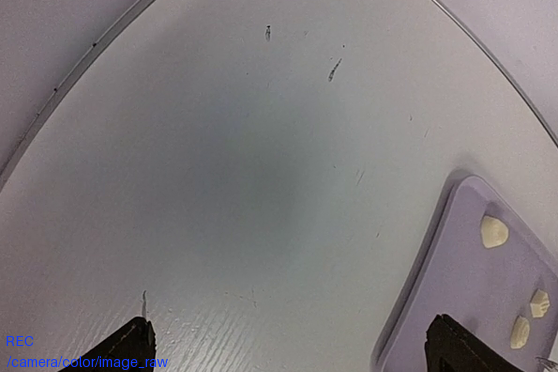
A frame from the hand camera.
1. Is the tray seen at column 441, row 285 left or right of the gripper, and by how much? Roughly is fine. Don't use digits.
thirteen centimetres right
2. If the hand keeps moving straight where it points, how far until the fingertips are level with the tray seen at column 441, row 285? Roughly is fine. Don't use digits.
twelve centimetres
